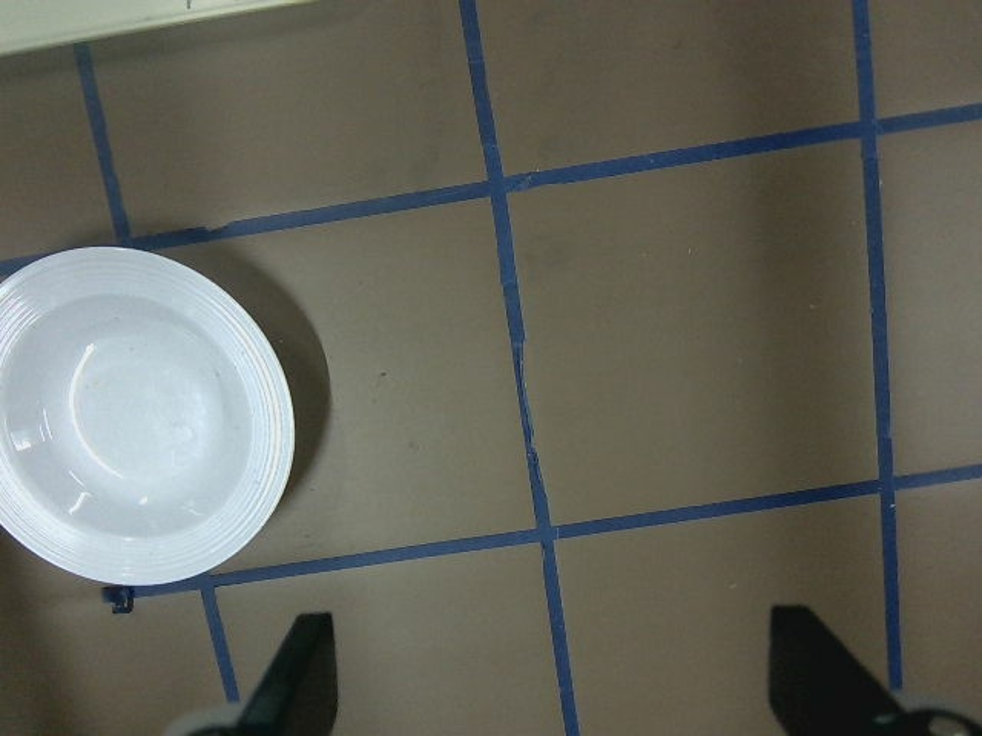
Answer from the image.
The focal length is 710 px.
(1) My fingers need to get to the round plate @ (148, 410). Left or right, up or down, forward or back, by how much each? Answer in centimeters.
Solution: 25 to the left, 0 up, 32 forward
